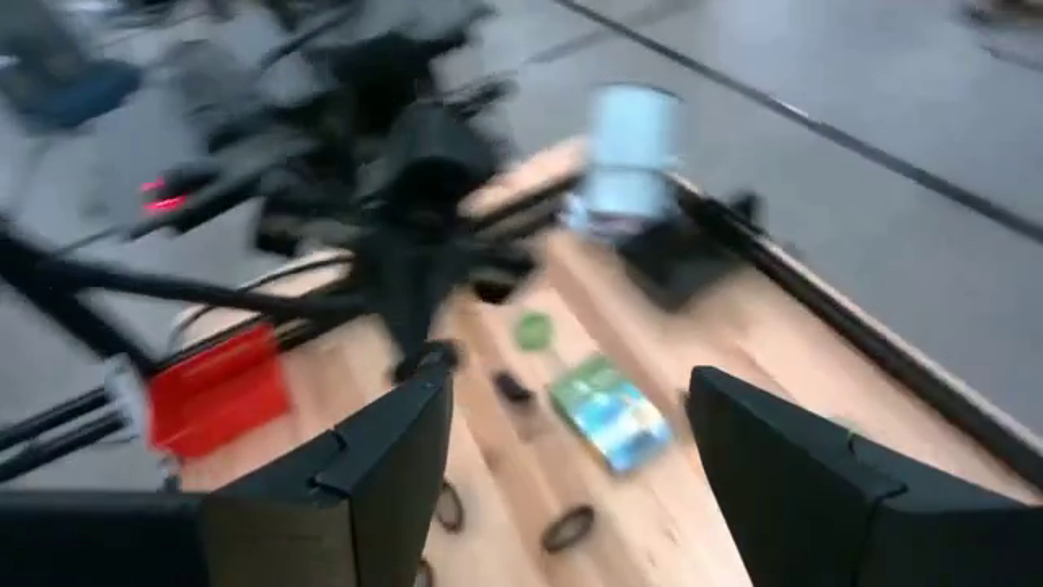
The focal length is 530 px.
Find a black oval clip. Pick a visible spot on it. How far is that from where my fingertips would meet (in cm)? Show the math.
Where the fingertips would meet: at (572, 386), depth: about 10.9 cm
Black oval clip: at (574, 524), depth: about 49.2 cm
Forward = object depth - fingertip depth = 49.2 - 10.9 = 38.3 cm
Right of the fingertips: about 3.9 cm
Down from the fingertips: about 19.4 cm
Total distance = sqrt(forward^2 + right^2 + down^2) = sqrt(38.3^2 + 3.9^2 + 19.4^2) = 43.1 cm
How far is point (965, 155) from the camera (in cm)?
193.5
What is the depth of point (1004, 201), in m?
1.752
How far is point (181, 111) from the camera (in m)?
1.098
